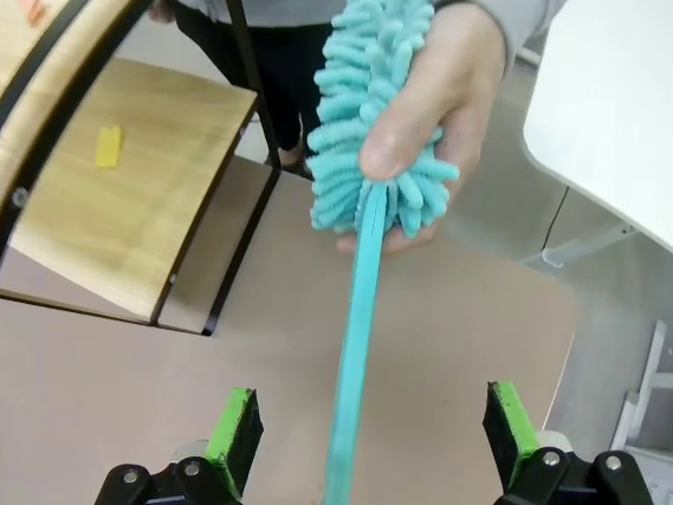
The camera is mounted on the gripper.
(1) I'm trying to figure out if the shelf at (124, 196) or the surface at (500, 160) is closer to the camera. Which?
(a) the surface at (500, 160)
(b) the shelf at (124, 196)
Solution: b
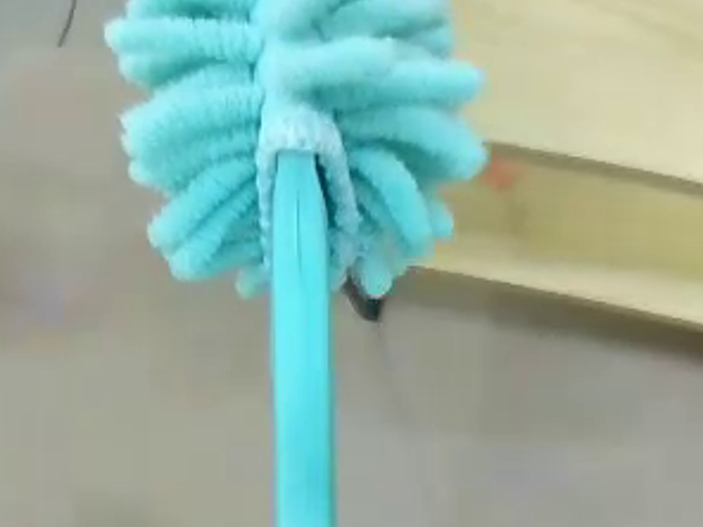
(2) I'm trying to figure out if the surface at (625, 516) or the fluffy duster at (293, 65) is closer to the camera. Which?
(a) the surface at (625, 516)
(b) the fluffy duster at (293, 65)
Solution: b
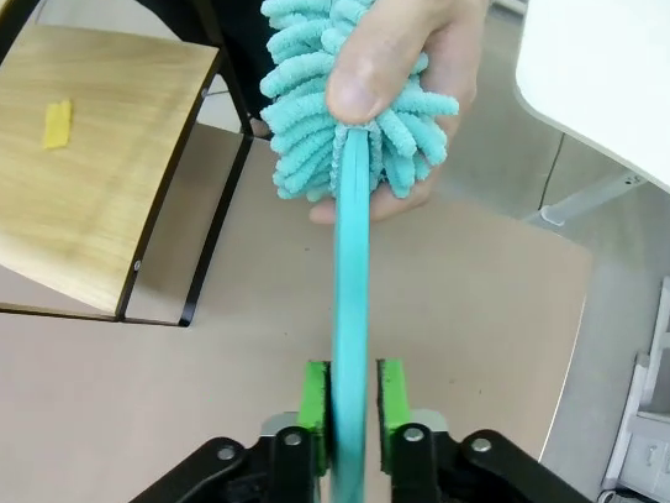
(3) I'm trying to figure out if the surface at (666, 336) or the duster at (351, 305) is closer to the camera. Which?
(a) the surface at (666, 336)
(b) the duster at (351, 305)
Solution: b
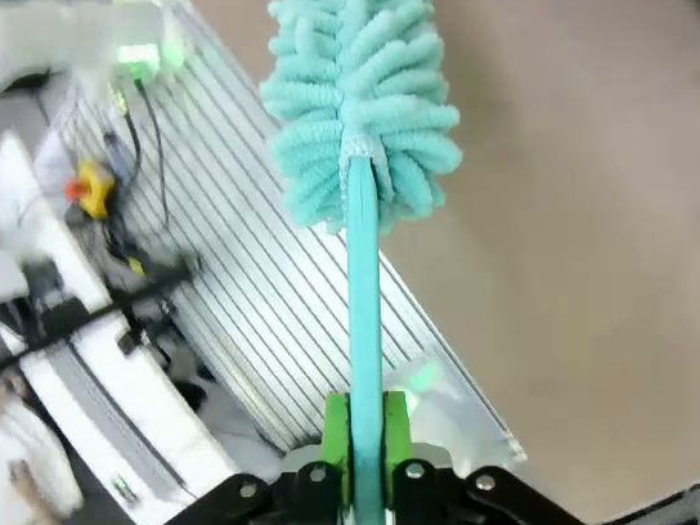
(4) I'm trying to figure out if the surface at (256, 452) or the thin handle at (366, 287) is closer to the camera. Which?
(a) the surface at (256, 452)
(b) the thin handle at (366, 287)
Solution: b
